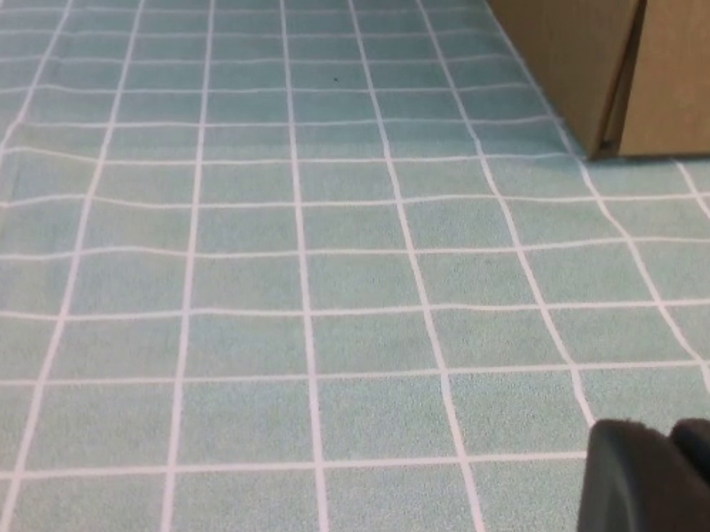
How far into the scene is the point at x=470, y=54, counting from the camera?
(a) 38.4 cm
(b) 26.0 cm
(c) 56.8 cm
c
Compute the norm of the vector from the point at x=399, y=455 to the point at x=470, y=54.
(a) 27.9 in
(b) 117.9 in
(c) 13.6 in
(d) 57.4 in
c
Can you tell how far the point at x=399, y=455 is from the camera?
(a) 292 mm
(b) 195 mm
a
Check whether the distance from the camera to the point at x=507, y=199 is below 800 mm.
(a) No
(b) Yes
b
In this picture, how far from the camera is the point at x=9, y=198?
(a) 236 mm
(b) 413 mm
b
